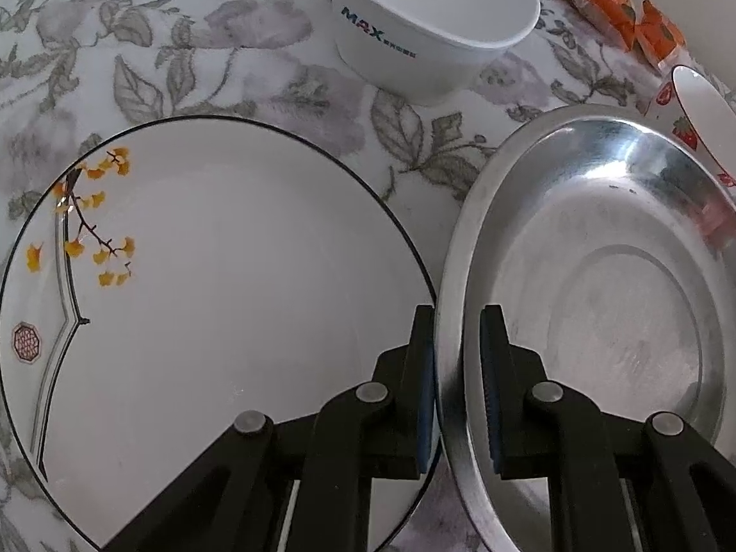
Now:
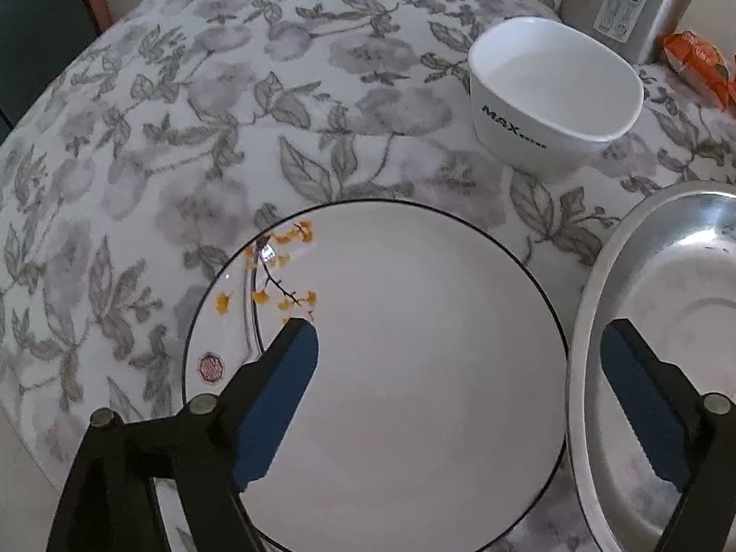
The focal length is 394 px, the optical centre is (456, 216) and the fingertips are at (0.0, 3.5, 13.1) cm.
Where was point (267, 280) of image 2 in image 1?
[81, 225]
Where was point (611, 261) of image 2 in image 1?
[490, 194]
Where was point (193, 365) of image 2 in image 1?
[6, 340]
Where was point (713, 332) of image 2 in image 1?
[623, 285]
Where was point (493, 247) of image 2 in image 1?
[345, 176]
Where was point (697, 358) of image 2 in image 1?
[604, 316]
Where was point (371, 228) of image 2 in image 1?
[198, 152]
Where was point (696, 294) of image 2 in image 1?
[600, 241]
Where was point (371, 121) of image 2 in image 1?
[218, 35]
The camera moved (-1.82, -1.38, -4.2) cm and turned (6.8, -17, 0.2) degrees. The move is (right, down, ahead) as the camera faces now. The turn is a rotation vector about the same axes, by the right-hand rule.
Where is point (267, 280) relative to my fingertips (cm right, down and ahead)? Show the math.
In image 1: (81, 225)
Lens distortion: too large to triangulate
Depth by eye ≈ 18.7 cm
Right of the camera ≈ -9.8 cm
Down from the camera ≈ 3.3 cm
Offset = (right, down, depth) - fingertips = (-9.8, 3.3, 18.7) - (0.0, 3.5, 13.1) = (-9.8, -0.2, 5.6) cm
Between the fingers? no
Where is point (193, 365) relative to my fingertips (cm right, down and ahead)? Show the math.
In image 1: (6, 340)
Lens distortion: too large to triangulate
Depth by eye ≈ 14.6 cm
Right of the camera ≈ -12.5 cm
Down from the camera ≈ 7.0 cm
Offset = (right, down, depth) - fingertips = (-12.5, 7.0, 14.6) - (0.0, 3.5, 13.1) = (-12.5, 3.5, 1.5) cm
Between the fingers? no
